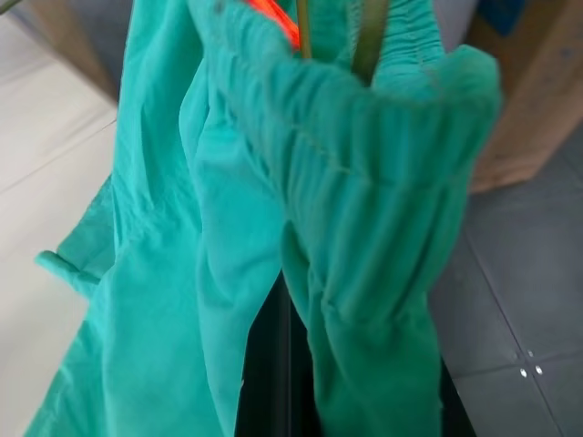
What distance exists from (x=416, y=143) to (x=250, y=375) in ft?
0.16

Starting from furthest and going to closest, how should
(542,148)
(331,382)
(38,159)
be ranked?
(542,148) > (38,159) > (331,382)

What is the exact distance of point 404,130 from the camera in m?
0.06

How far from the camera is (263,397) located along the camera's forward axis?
5.8 cm

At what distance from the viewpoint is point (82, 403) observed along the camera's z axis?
0.18m

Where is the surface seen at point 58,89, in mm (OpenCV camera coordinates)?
(-282, -159, 435)

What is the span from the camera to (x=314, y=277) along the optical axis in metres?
0.07

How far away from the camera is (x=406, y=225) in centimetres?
6.6

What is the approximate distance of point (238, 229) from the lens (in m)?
0.10

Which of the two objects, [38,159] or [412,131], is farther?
[38,159]

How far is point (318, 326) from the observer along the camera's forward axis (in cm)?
6.4

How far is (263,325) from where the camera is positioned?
6.7 centimetres

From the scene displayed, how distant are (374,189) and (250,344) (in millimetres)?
36

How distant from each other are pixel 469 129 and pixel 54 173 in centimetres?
39.0

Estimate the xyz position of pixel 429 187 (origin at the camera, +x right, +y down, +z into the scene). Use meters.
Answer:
(0.026, -0.006, 0.066)

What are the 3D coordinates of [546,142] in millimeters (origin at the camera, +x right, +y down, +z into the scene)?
(651, -193, 896)

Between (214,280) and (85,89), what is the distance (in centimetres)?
43.7

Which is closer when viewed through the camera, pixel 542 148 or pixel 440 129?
pixel 440 129

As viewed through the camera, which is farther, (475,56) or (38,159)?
(38,159)

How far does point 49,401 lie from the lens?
0.619ft

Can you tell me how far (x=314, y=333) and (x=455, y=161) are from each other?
40 millimetres

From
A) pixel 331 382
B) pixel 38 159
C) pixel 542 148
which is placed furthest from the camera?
pixel 542 148
